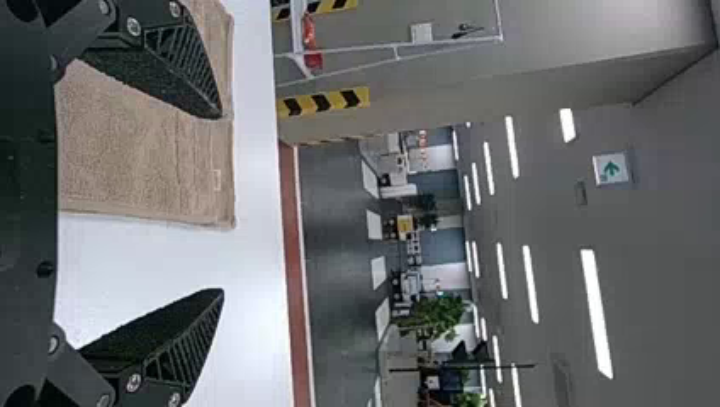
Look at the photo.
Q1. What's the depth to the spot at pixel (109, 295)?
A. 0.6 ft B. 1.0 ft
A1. B

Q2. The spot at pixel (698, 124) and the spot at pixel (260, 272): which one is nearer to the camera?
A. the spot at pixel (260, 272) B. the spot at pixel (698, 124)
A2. A

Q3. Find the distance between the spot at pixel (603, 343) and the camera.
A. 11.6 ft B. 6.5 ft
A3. A

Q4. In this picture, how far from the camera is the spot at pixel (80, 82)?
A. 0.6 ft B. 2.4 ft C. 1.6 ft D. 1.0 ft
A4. D

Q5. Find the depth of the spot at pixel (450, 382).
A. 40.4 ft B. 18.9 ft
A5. A

